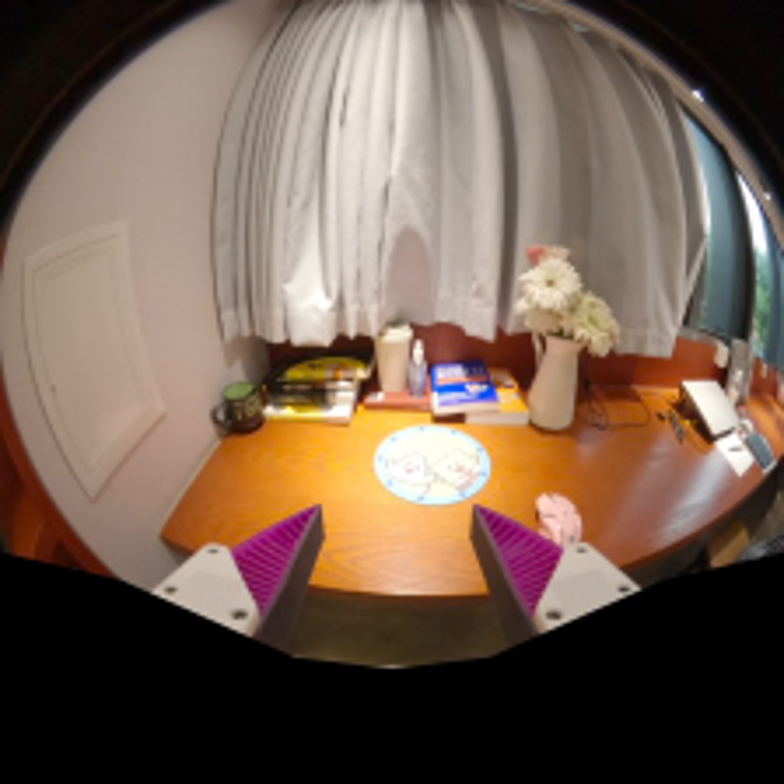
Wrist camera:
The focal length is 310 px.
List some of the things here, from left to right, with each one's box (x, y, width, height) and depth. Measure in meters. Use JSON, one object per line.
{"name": "dark green mug", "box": [214, 382, 48, 52], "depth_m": 0.613}
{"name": "round blue placemat", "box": [374, 427, 116, 77], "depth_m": 0.563}
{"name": "beige tumbler", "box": [374, 322, 39, 70], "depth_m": 0.670}
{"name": "clear plastic bottle", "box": [410, 340, 17, 56], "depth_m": 0.686}
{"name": "blue book", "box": [430, 360, 70, 56], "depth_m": 0.701}
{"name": "white flower", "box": [518, 256, 63, 56], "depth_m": 0.470}
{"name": "white flower", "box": [522, 308, 38, 24], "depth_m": 0.535}
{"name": "white flower vase", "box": [528, 336, 56, 94], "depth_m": 0.606}
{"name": "pink cloth", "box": [536, 494, 45, 52], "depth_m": 0.376}
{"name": "white flower", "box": [564, 294, 56, 63], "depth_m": 0.481}
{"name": "black cable", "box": [578, 378, 73, 52], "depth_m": 0.654}

